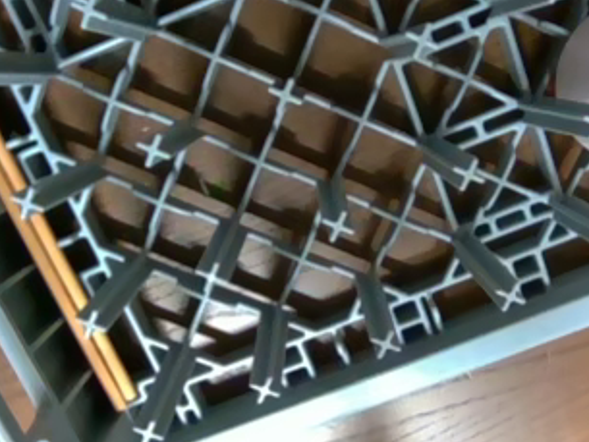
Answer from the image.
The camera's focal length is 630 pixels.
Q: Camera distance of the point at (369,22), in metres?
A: Approx. 0.302 m.
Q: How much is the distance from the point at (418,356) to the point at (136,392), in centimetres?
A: Approx. 15.2 cm.
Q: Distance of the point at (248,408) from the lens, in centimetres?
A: Approx. 34.4 cm.
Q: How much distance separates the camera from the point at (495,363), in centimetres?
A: Approx. 35.4 cm.
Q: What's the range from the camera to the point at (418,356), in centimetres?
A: Approx. 32.5 cm.
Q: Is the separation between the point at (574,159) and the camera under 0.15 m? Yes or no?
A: No.
